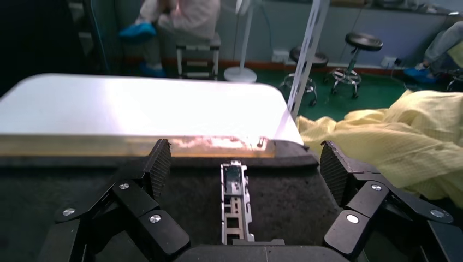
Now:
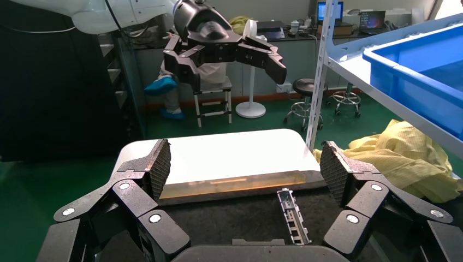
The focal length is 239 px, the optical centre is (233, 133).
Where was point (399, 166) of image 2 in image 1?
[418, 149]
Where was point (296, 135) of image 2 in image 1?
[277, 94]
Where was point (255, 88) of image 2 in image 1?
[247, 52]
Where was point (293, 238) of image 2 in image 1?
hidden
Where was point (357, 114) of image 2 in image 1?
[355, 96]
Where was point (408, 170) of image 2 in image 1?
[431, 156]
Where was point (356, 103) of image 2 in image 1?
[355, 83]
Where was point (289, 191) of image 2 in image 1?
[242, 167]
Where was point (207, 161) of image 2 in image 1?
[138, 112]
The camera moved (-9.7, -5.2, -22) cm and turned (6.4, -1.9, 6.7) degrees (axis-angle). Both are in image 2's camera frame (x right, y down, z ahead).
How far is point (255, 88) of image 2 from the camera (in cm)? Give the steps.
In image 1: (247, 52)
Lens distortion: small
Corrected for the turn = (247, 52) rotated by (-6.4, 1.9, -6.7) degrees = (247, 79)
Parallax in y = 79 - 88 = -9 px, too small to triangulate
Estimated depth ≈ 282.0 cm
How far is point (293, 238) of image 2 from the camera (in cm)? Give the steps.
In image 1: hidden, so can't triangulate
Estimated depth ≈ 45.8 cm
